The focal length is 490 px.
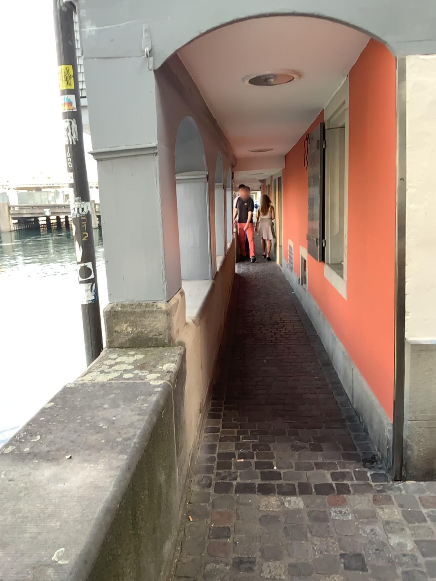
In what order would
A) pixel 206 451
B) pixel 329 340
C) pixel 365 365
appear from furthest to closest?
pixel 329 340 > pixel 365 365 > pixel 206 451

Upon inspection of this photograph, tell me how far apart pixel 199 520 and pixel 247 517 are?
21 cm

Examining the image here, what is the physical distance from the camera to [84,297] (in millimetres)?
2557

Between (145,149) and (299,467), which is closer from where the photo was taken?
(145,149)

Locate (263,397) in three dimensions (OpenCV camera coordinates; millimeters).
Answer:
(318, 774, 3465)

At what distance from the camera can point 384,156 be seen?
7.77 ft

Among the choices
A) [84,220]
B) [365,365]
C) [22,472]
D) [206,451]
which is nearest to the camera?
[22,472]

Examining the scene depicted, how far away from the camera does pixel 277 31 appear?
2342 millimetres

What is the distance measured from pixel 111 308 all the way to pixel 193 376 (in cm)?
66

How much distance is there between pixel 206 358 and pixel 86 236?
69.6 inches

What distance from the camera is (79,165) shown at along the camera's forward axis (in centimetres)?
243

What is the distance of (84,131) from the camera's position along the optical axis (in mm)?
2396

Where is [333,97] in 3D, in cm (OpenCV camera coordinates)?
(86, -144, 365)

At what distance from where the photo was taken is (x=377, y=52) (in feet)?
7.84

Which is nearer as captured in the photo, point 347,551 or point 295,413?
point 347,551

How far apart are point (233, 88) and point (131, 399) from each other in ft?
8.19

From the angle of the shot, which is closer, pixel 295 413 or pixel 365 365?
pixel 365 365

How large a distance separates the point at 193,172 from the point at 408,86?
2.23 meters

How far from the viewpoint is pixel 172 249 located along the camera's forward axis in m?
2.41

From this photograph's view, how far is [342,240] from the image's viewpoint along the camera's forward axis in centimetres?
385

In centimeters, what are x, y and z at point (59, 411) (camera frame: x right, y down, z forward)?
(-56, 43, 172)

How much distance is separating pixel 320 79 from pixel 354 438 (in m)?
2.32

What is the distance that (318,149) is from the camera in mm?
4547
